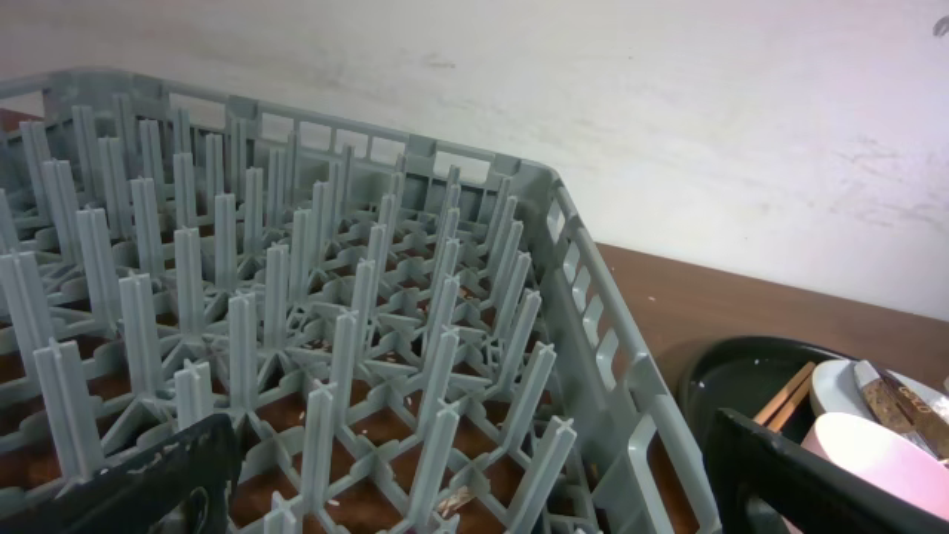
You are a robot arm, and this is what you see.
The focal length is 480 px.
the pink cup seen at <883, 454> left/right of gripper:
right
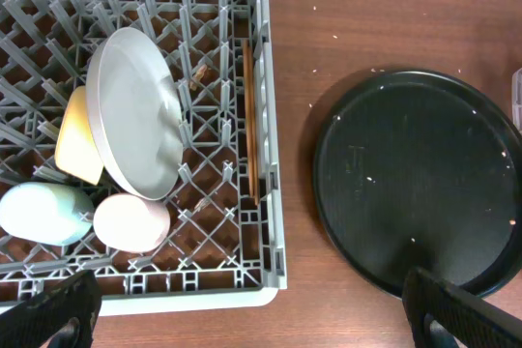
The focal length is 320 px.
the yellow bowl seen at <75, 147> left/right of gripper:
left
